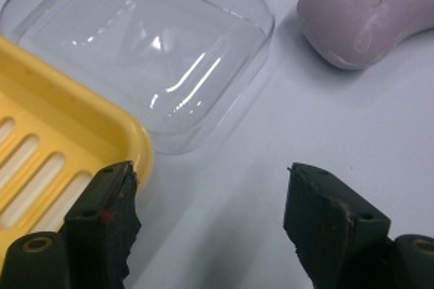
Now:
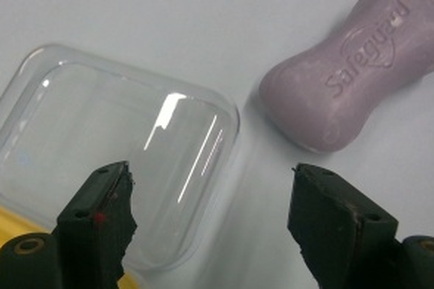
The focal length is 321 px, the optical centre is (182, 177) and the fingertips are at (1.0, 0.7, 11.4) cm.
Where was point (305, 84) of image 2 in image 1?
out of view
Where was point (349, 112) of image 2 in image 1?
[384, 23]
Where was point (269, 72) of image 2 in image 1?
out of view
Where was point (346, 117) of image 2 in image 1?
[380, 27]
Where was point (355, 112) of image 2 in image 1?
[389, 25]
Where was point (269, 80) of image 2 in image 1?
out of view
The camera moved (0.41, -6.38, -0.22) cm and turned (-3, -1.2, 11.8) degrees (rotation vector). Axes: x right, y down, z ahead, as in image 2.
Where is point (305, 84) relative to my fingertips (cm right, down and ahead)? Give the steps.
Match in image 1: out of view, so can't triangulate
Depth ≈ 13.9 cm
Right of the camera = (x - centre x) * depth / focal length = (305 - 182) * 13.9 / 321 = 5.3 cm
Down from the camera = (y - centre y) * depth / focal length = (84 - 177) * 13.9 / 321 = -4.0 cm
From the fingertips = (right, down, depth) - fingertips = (5.3, -4.0, 13.9) - (1.0, 0.7, 11.4) = (4.3, -4.7, 2.5) cm
Between the fingers? no
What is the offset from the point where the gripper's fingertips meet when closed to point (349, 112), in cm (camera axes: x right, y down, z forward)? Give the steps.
Match in image 1: (384, 23)
Lens distortion: small
Corrected for the turn = (384, 23) rotated by (3, 1.2, -11.8) degrees = (361, -41)
Shift in y = -41 - 112 = -153 px
Pixels from centre = -41 - 177 = -218 px
Depth = (focal length * move down - pixels from centre * move ahead) / shift = (321 * (-6.38) - (-218) * (-0.22)) / (-153) = (-2047.98 - 47.96) / (-153) = -2095.94 / (-153) = 13.7 cm
Right of the camera = (x - centre x) * depth / focal length = (349 - 182) * 13.7 / 321 = 7.1 cm
Down from the camera = (y - centre y) * depth / focal length = (112 - 177) * 13.7 / 321 = -2.8 cm
From the fingertips = (right, down, depth) - fingertips = (7.1, -2.8, 13.7) - (1.0, 0.7, 11.4) = (6.1, -3.5, 2.3) cm
Between the fingers? no
